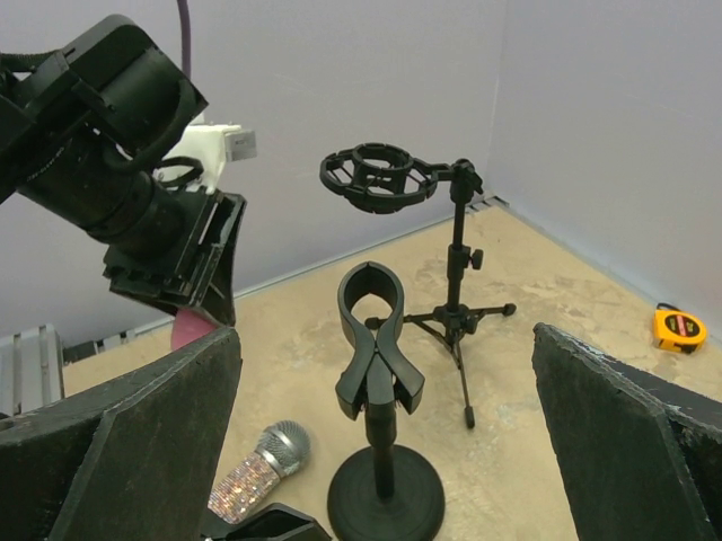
Operator: The spot at [668, 171] is how far from the camera?
Robot: Approximately 59.3cm.
Operator: Report the depth value at the spot at [364, 33].
Robot: Approximately 66.0cm.
Operator: distance camera the spot at [300, 188]
Robot: Approximately 74.1cm.
Operator: Please report the distance between the lens and the spot at [517, 112].
Robot: Approximately 79.1cm.
Operator: Compare the depth of the spot at [504, 320] and the spot at [103, 467]; which is closer to the camera?
Robot: The spot at [103, 467].
Operator: For this image, determine the depth of the spot at [528, 363].
Robot: Approximately 57.7cm.
